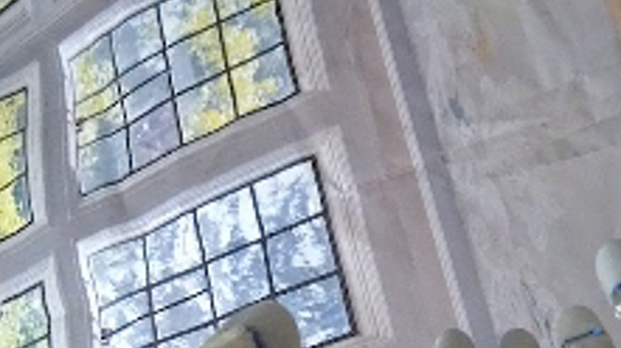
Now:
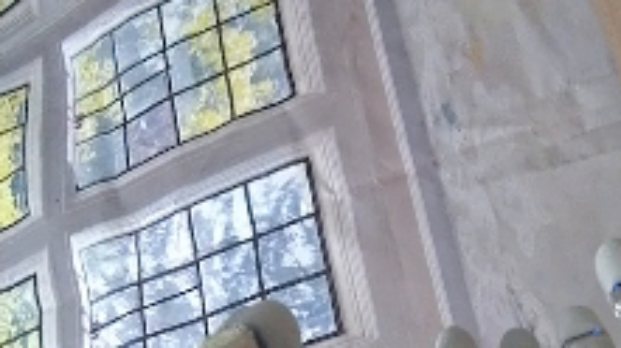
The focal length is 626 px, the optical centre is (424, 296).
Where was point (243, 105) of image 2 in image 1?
[246, 104]
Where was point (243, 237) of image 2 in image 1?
[250, 238]
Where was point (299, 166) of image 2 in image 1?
[305, 165]
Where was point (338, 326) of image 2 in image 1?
[353, 327]
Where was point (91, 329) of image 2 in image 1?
[101, 336]
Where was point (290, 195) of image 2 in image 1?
[298, 194]
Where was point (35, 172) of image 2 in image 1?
[37, 178]
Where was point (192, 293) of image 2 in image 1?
[202, 296]
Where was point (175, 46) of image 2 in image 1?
[174, 45]
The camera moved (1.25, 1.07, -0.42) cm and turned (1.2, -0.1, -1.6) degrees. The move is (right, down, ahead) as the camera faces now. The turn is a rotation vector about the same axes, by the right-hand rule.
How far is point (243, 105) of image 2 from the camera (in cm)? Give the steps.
In image 1: (246, 104)
Lens distortion: small, but non-square pixels can throw off triangulation
Depth ≈ 63.9 cm
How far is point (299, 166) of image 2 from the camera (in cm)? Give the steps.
In image 1: (305, 165)
Lens distortion: small, but non-square pixels can throw off triangulation
Depth ≈ 60.8 cm
